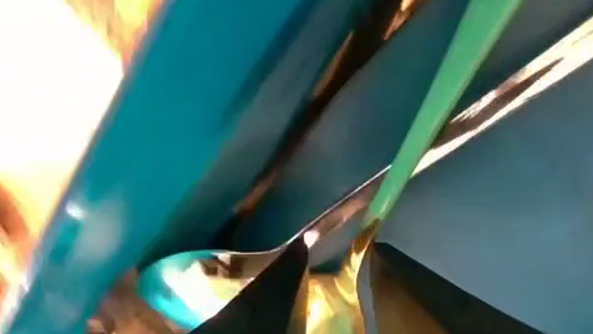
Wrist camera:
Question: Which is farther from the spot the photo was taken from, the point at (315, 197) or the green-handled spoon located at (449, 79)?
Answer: The point at (315, 197).

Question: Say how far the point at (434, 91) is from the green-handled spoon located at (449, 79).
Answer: Around 5 millimeters.

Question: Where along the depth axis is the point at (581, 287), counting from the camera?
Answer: Around 118 millimeters.

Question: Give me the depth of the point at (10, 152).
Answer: Around 132 millimeters.

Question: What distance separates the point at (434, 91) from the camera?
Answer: Around 105 millimeters.

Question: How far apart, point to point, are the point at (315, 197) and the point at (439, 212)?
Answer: Around 37 millimeters.

